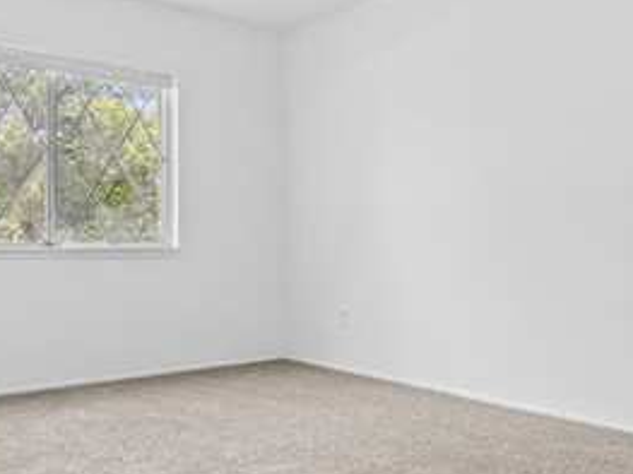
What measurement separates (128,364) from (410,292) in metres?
1.65

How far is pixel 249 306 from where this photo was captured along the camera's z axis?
4.81 meters

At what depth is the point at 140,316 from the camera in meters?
4.36

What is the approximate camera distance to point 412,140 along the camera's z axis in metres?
4.02

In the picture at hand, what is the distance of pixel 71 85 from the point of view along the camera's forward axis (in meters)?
4.22

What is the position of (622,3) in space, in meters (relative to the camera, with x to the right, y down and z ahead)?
(1.26, -0.96, 3.02)

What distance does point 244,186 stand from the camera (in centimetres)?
480

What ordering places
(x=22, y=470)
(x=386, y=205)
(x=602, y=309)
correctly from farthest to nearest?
(x=386, y=205) → (x=602, y=309) → (x=22, y=470)

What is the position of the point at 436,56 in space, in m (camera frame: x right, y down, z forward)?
(0.63, -0.93, 3.88)

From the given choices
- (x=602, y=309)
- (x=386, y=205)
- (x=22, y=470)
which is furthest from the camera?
(x=386, y=205)

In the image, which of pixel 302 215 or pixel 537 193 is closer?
pixel 537 193

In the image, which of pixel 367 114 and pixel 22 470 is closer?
pixel 22 470

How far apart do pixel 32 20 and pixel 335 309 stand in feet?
7.45

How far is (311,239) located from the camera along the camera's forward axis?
472cm

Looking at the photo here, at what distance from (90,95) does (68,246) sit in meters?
0.86

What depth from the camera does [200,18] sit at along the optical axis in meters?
4.62

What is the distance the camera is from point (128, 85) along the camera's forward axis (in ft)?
14.4

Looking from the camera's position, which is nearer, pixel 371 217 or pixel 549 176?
pixel 549 176

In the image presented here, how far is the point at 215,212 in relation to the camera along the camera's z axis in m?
4.68

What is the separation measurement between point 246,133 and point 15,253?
1589 millimetres

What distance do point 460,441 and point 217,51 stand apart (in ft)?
9.57

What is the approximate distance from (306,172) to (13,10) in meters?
1.83

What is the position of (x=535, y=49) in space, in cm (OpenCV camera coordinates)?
(100, -85, 337)
